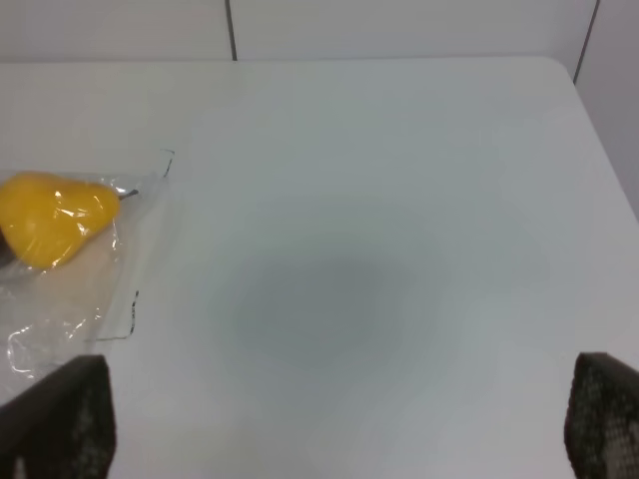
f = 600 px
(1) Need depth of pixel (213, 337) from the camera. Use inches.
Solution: 17.4 in.
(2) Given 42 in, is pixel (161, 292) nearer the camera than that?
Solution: Yes.
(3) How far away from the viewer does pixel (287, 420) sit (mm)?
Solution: 396 mm.
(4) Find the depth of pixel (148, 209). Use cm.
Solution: 53.5 cm.
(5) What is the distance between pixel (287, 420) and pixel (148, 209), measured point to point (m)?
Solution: 0.240 m.
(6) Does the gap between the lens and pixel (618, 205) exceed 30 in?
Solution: No.
